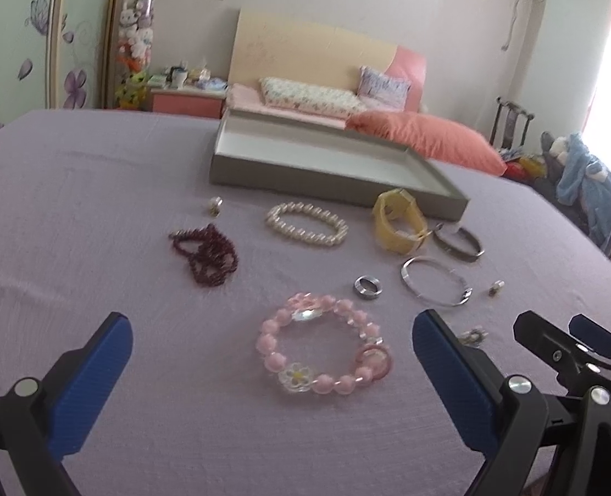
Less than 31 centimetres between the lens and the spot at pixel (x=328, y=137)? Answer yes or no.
no
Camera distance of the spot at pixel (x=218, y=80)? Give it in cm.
About 199 centimetres.
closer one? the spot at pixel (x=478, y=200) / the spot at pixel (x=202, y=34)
The spot at pixel (x=478, y=200) is nearer the lens.
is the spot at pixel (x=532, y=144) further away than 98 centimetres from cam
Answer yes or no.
yes
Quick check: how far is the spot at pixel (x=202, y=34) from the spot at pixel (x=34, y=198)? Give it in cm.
Just about 218 centimetres.
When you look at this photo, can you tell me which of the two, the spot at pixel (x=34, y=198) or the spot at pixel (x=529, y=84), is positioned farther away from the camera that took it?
The spot at pixel (x=529, y=84).
